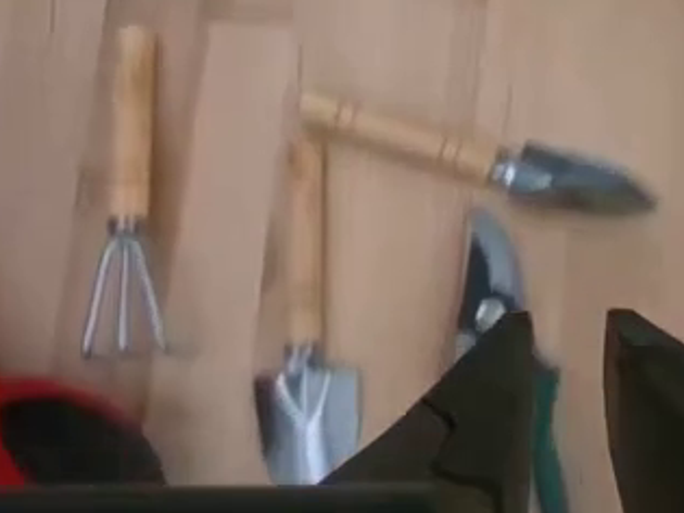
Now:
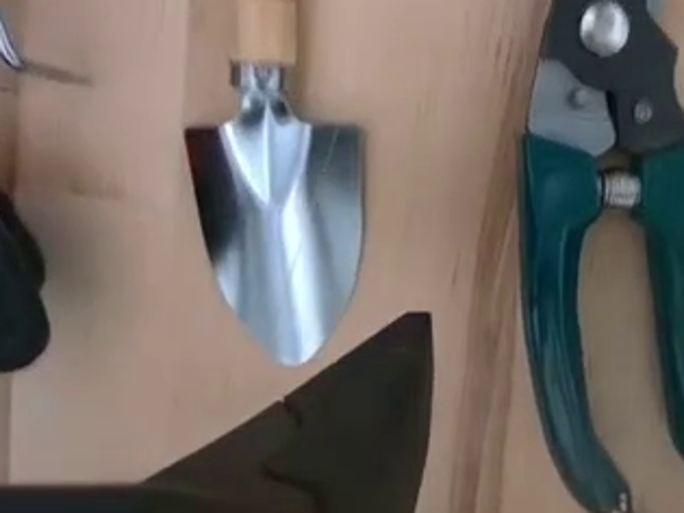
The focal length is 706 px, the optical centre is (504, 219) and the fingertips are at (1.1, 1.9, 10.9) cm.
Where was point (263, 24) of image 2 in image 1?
[304, 320]
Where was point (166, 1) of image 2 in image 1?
[246, 306]
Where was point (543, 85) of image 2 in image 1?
[459, 347]
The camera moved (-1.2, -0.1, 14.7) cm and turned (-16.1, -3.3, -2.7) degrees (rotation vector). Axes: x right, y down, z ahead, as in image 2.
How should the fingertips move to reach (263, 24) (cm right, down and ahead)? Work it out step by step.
Match in image 1: (304, 320)
Lens distortion: small
Corrected for the turn = (304, 320) rotated by (16.1, 3.3, 2.7) degrees = (347, 112)
Shift in y = 112 − 24 = 88 px
Pixels from centre = 112 − 219 = -107 px
Depth = (focal length × move down − pixels from centre × move ahead) / shift = (706 × (-0.1) − (-107) × 14.7) / 88 = (-70.6 − (-1572.9)) / 88 = 1502.3 / 88 = 17.1 cm
Right of the camera = (x − centre x) × depth / focal length = (263 − 504) × 17.1 / 706 = -5.8 cm
Down from the camera = (y − centre y) × depth / focal length = (24 − 219) × 17.1 / 706 = -4.7 cm
Offset = (right, down, depth) − fingertips = (-5.8, -4.7, 17.1) − (1.1, 1.9, 10.9) = (-6.9, -6.6, 6.2) cm
Would the fingertips close on that exact spot? no
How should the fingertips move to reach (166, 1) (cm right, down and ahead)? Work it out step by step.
Match in image 1: (246, 306)
Lens distortion: small
Corrected for the turn = (246, 306) rotated by (16.1, 3.3, 2.7) degrees = (291, 95)
Shift in x = 291 − 166 = 125 px
Pixels from centre = 291 − 504 = -213 px
Depth = (focal length × move right − pixels from centre × move ahead) / shift = (706 × (-1.2) − (-213) × 14.7) / 125 = (-847.2 − (-3131.1)) / 125 = 2283.9 / 125 = 18.3 cm
Right of the camera = (x − centre x) × depth / focal length = (166 − 504) × 18.3 / 706 = -8.8 cm
Down from the camera = (y − centre y) × depth / focal length = (1 − 219) × 18.3 / 706 = -5.7 cm
Offset = (right, down, depth) − fingertips = (-8.8, -5.7, 18.3) − (1.1, 1.9, 10.9) = (-9.9, -7.6, 7.4) cm
Would the fingertips close on that exact spot? no
